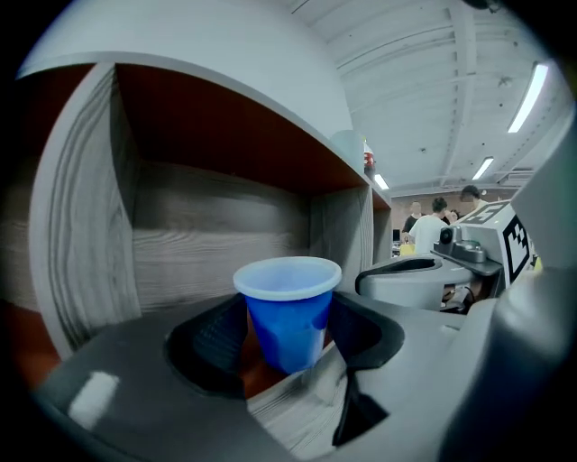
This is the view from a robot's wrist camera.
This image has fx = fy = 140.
- i need the depth for the blue cup at pixel (x=288, y=308)
- That's 6.4 cm.
- I'm trying to figure out how much farther back the spot at pixel (x=300, y=255) is than the spot at pixel (x=349, y=198). Any idea?
- It's 5.2 cm deeper.
- I'd like to know how much farther the spot at pixel (x=316, y=118) is than the spot at pixel (x=168, y=264) from where the camera is.
- 21.2 cm more distance.
- Which would the camera see as farther away: the spot at pixel (x=246, y=164) or the spot at pixel (x=398, y=124)?
- The spot at pixel (x=398, y=124) is further.
- What's the distance from my viewpoint to the spot at pixel (x=345, y=326)?
- About 6.3 cm from the camera.
